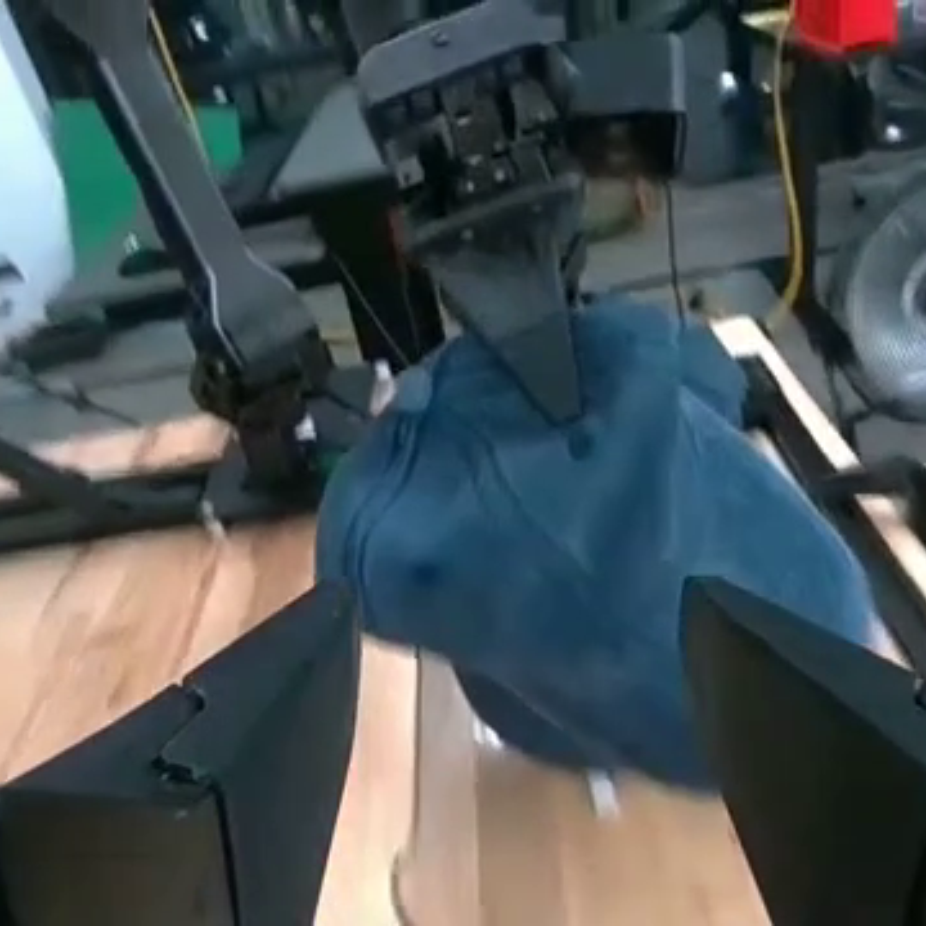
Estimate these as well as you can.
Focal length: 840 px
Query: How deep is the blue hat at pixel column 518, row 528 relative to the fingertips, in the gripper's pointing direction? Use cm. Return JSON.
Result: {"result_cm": 16.6}
